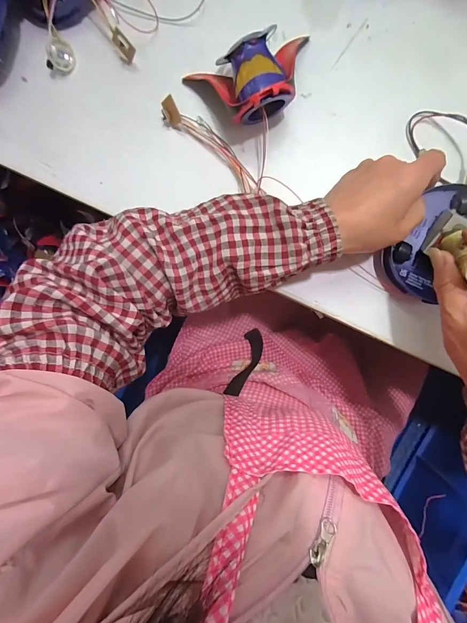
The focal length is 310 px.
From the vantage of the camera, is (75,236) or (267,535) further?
(75,236)

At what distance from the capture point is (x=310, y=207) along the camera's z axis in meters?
0.262

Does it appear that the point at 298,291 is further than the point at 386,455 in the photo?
No

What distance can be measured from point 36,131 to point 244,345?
36.5 centimetres

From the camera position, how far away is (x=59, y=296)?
204 millimetres

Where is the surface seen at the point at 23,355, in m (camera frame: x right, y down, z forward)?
(-0.123, 0.026, 0.185)

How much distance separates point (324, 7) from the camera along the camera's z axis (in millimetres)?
318

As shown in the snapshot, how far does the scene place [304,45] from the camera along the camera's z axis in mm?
320

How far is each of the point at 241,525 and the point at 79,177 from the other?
35.3cm

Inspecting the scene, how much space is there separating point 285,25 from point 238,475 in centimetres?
41.8

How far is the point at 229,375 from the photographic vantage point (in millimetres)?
436

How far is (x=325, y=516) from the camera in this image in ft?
0.661

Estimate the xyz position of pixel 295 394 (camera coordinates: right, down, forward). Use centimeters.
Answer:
(8.1, 11.0, 41.4)

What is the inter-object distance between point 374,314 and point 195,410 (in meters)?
0.209

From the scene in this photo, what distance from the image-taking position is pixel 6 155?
335mm

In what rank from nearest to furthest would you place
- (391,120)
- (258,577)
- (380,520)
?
1. (258,577)
2. (380,520)
3. (391,120)

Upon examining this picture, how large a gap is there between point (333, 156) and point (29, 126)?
0.323 metres

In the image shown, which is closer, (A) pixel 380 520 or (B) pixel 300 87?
(A) pixel 380 520

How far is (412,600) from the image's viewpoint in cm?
19.7

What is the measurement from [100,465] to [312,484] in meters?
0.136

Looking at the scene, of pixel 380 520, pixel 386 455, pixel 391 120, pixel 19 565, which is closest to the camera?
pixel 19 565

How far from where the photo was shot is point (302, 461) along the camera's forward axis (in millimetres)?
217

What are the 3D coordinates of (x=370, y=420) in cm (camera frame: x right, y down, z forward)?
(21.1, 16.8, 48.3)
